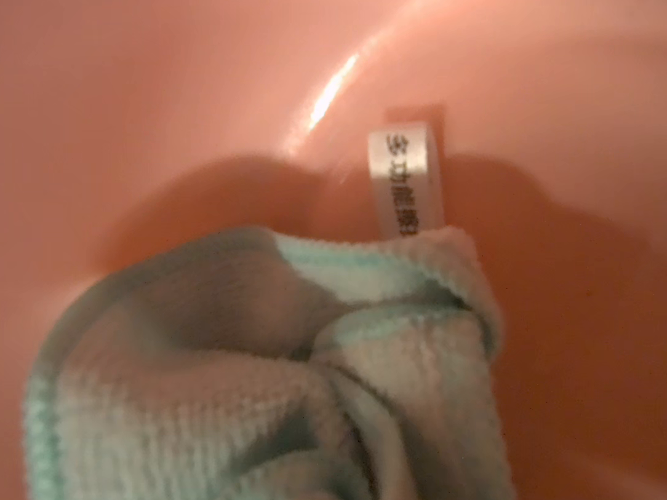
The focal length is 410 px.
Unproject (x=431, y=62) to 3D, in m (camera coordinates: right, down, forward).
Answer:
(0.018, -0.031, 0.076)

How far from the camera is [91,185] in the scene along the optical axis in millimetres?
79

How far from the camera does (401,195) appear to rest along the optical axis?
0.264ft

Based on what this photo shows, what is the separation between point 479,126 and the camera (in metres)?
0.077

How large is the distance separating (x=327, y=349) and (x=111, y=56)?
0.199ft

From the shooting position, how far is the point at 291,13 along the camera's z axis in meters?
0.075

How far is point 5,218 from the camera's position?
74mm

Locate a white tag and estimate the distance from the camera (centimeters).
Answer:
(406,181), 7.9 centimeters

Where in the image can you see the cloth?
(259, 385)

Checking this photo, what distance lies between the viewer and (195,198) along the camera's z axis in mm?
84

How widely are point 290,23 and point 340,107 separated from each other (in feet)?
0.053

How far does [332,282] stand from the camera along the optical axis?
0.077 metres

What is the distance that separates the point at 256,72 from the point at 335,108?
1.6cm

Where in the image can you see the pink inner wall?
(2, 98)

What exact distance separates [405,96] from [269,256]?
38mm

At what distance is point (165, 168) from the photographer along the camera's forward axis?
0.081 m

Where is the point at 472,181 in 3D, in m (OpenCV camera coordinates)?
(0.027, -0.012, 0.081)
